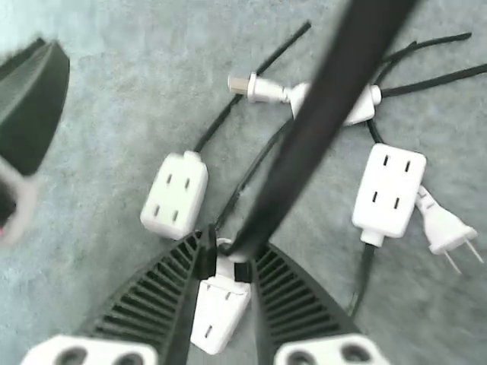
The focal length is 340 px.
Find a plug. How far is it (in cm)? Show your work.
Pixel: (442, 228)
Opposite edges: (428, 246), (454, 216)
Apparent size = sqrt((454 - 428)**2 + (246 - 216)**2) = 40 px
Physical size ~ 2.4 cm
Depth = focal length * physical size / apparent size = 340 * 2.4 / 40 = 20.4 cm
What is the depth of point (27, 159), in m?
0.139
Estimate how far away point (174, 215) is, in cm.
21.0
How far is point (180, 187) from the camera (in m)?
0.217
